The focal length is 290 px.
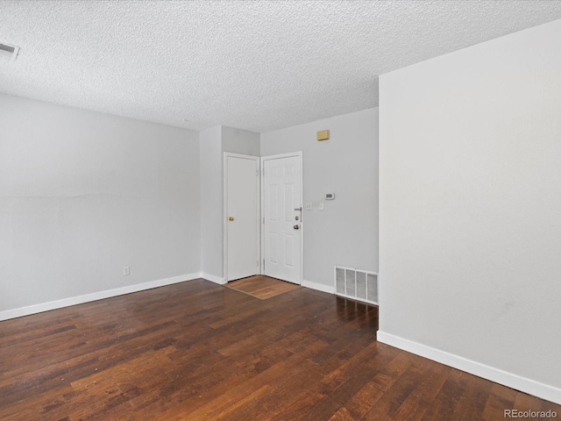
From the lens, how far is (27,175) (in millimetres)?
3428

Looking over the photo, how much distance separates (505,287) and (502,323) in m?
0.27

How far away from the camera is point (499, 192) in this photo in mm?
2172

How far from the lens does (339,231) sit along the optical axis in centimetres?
416

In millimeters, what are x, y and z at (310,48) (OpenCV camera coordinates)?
(237, -1266, 2297)

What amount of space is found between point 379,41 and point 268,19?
34.2 inches

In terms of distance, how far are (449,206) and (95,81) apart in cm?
350

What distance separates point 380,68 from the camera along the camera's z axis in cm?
265

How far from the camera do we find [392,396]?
1.99 meters

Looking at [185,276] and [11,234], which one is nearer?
[11,234]

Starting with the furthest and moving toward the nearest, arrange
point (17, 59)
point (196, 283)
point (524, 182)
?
1. point (196, 283)
2. point (17, 59)
3. point (524, 182)

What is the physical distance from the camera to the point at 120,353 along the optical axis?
260 centimetres

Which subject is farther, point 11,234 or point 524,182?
point 11,234

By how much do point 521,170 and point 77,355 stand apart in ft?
12.6

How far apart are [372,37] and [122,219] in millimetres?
3834

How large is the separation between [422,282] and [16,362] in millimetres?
3483

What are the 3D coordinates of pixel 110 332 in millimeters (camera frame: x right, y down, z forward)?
(-1735, 1251, 3000)

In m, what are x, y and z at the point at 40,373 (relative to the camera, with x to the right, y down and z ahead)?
(-1.88, 1.27, 2.29)

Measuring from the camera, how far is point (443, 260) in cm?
241

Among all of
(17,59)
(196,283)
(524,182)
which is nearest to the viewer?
(524,182)

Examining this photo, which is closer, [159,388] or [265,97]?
[159,388]

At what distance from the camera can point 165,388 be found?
2102 millimetres

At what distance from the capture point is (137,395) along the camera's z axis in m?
2.03
